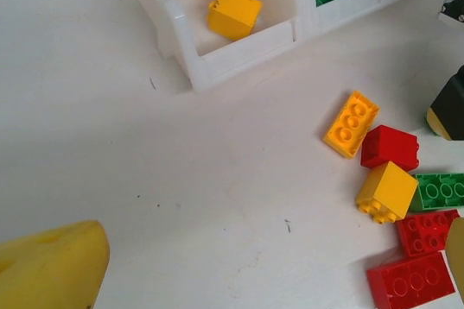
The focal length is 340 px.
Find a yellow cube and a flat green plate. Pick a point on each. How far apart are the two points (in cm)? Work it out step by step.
Yellow cube: at (386, 192), depth: about 27.9 cm
Flat green plate: at (443, 190), depth: about 31.5 cm
Difference across the image: about 6.7 cm
Depth difference = 31.5 - 27.9 = 3.6 cm
Straight-line distance = sqrt(difference across the image^2 + depth difference^2) = sqrt(6.7^2 + 3.6^2) = 7.6 cm
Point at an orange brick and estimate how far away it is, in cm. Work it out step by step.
Pixel: (351, 123)
Opposite edges: (336, 115), (365, 133)
Size in pixels = sqrt((365 - 336)^2 + (133 - 115)^2) = 34 px
Physical size: about 3.3 cm
Distance from the camera = focal length * physical size / size in pixels = 340 * 3.3 / 34 = 33.0 cm
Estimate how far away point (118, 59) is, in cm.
29.1
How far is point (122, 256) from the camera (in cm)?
23.6
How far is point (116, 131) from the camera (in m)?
0.268
